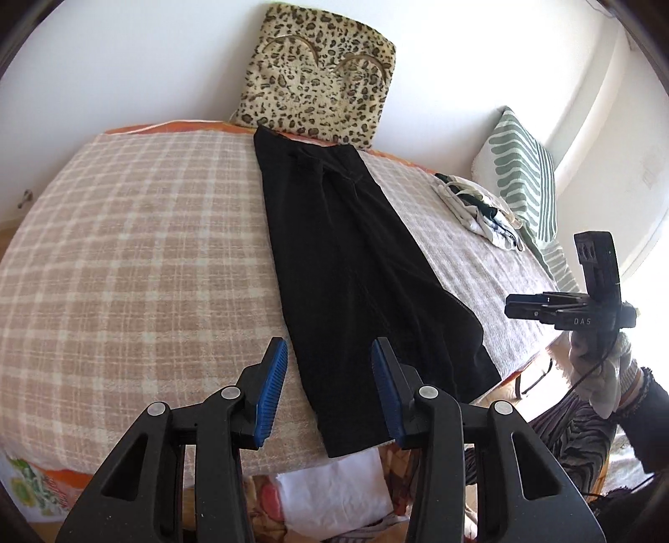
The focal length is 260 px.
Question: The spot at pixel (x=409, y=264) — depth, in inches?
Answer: Approx. 12.3in.

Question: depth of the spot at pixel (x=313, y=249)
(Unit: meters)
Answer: Approx. 0.275m.

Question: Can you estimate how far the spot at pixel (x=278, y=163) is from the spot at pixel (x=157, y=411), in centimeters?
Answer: Approx. 40.1cm.

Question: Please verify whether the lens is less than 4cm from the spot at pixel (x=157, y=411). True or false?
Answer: False.

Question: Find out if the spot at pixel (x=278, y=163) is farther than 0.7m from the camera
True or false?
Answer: False.

